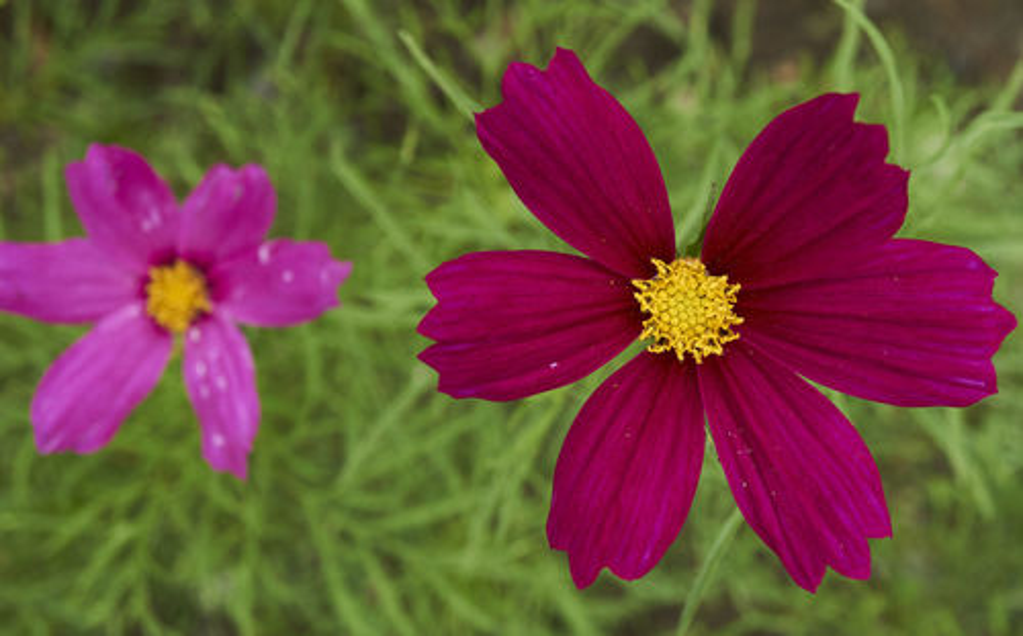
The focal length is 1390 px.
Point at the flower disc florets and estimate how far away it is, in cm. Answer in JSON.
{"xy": [688, 309], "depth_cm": 17.8}
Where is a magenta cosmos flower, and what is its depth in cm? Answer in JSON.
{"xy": [710, 324], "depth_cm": 18.0}
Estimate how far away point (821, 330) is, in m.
0.178
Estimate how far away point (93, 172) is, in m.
0.210
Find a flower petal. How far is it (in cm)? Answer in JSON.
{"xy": [888, 326], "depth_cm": 17.3}
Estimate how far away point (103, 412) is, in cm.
21.6
